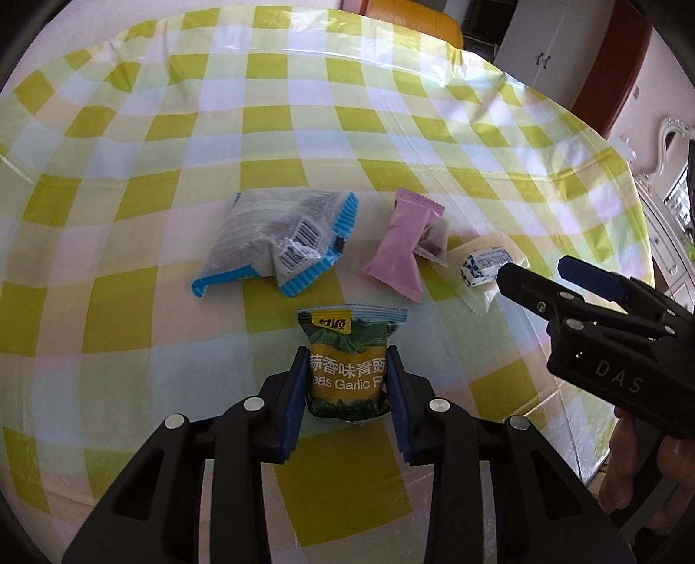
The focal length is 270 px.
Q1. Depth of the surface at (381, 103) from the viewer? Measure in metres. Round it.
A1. approximately 0.30 metres

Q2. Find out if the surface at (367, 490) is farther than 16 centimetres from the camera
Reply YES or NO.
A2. NO

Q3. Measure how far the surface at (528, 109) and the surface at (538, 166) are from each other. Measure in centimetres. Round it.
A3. approximately 16 centimetres

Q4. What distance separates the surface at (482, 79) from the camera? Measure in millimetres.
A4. approximately 355 millimetres

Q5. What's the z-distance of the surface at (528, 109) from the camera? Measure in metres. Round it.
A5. approximately 0.35 metres

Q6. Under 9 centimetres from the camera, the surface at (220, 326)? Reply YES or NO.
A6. NO

